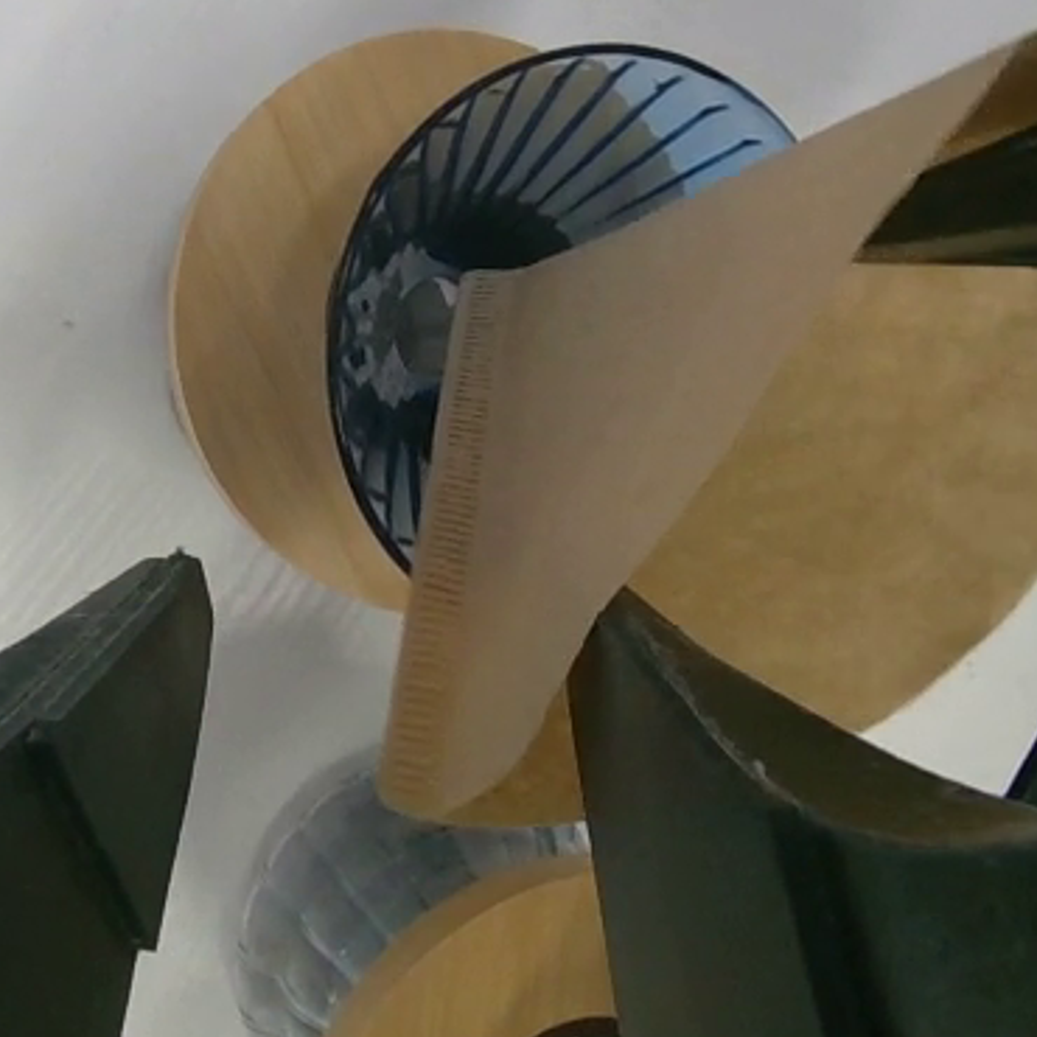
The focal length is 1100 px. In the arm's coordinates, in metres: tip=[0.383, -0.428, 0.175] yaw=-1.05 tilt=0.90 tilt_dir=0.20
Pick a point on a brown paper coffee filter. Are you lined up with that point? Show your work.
Brown paper coffee filter: pixel (511, 489)
Going straight down, the gripper lands at: (266, 522)
Offset right in the picture ≈ 0.023 m
Offset up in the picture ≈ 0.010 m
Picture right, in the arm's axes = (cos(yaw), sin(yaw)) = (cos(-1.05), sin(-1.05)) = (0.498, -0.867)
Picture up, in the arm's axes = (-sin(yaw), cos(yaw)) = (0.867, 0.498)
Move = offset right × picture right + offset up × picture up = 0.023 × (0.498, -0.867) + 0.010 × (0.867, 0.498) = (0.020, -0.015) m
Goal = tip + move = (0.383, -0.428) + (0.020, -0.015) = (0.403, -0.443) m
Length of the move = √(0.020² + (-0.015)²) = 0.025 m
Lined up (within 0.02 m)? 0.025 ≥ 0.02, so no
